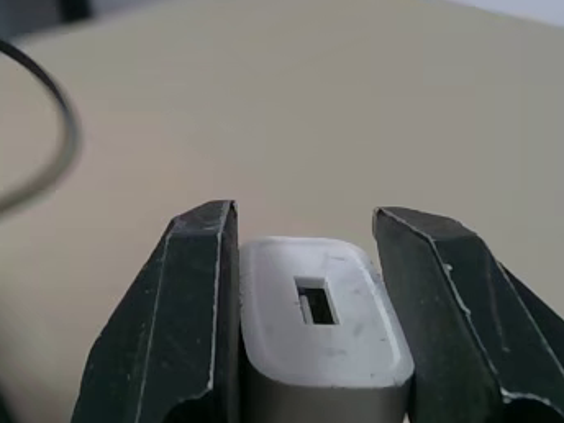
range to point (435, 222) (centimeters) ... 9
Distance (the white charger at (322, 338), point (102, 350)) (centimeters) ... 3
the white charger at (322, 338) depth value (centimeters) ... 8
